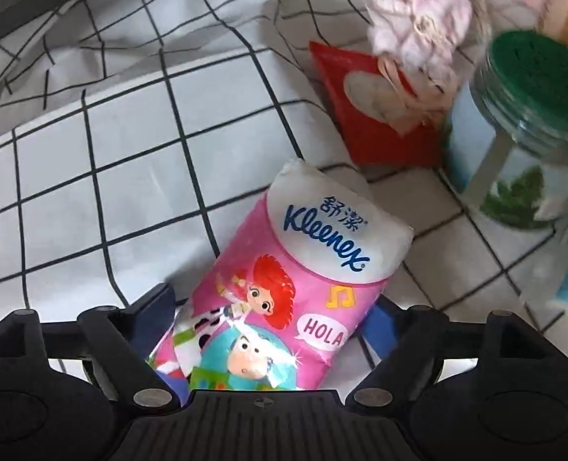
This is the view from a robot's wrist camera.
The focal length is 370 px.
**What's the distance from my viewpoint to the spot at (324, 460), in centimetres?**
Approximately 4.9 centimetres.

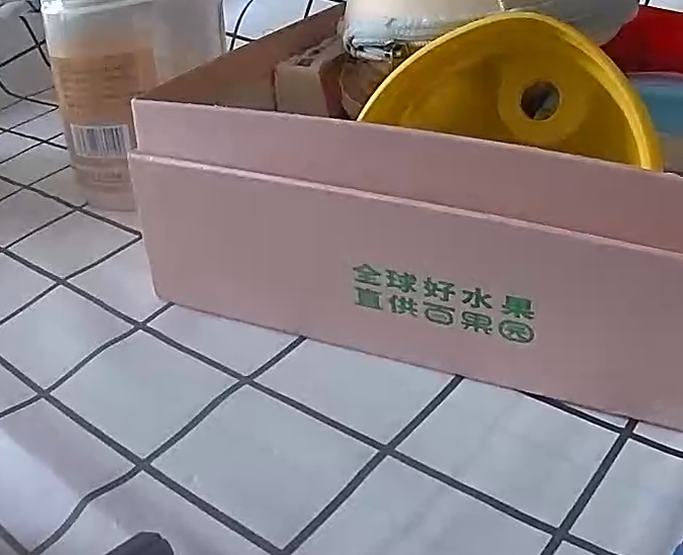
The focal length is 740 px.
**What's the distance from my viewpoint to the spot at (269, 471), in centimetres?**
Approximately 17.7 centimetres.

